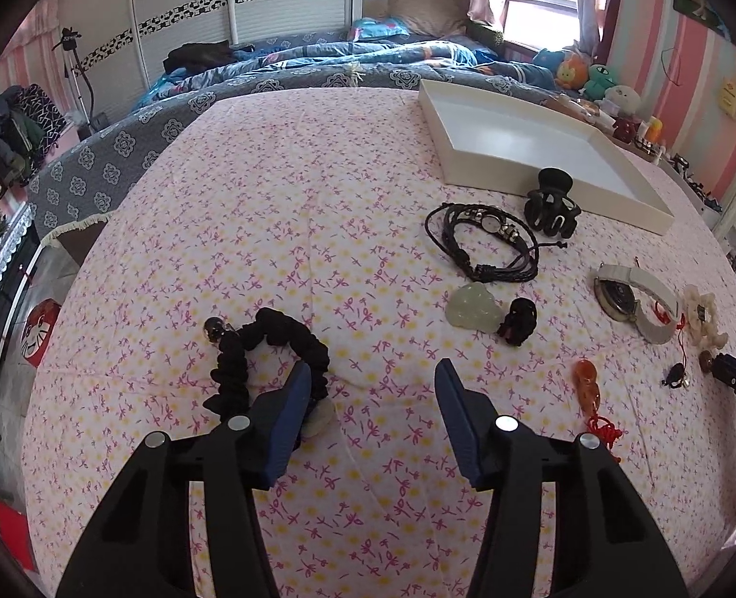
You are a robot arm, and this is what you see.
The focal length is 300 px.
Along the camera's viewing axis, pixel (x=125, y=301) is 6 in out.
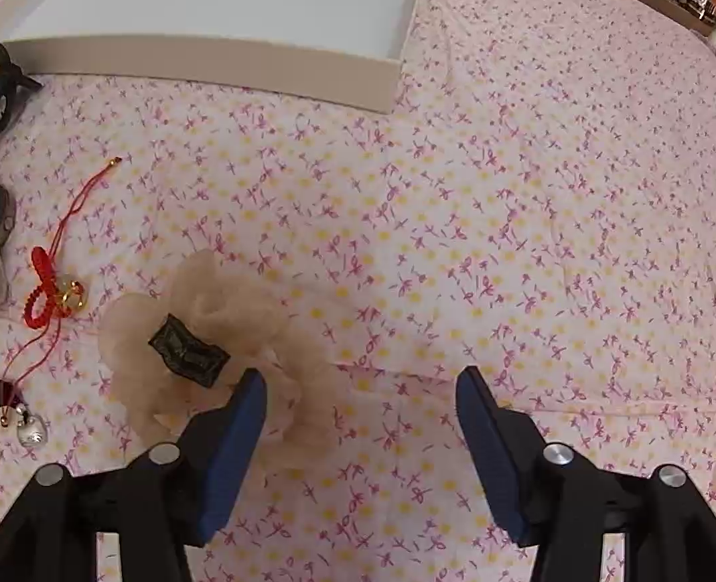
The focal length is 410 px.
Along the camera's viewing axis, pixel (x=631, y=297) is 7 in out.
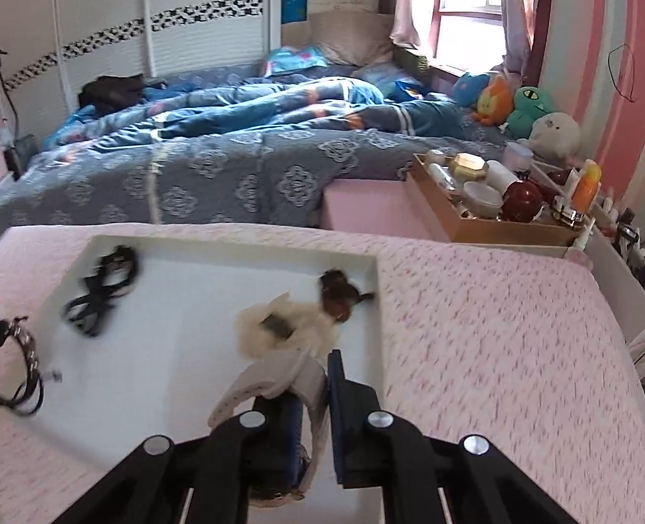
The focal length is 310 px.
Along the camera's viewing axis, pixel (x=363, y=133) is 27 in out.
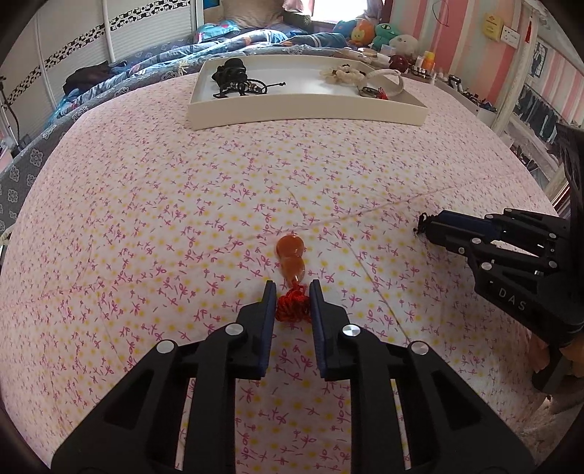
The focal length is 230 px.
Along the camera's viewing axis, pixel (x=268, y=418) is 3 in out.
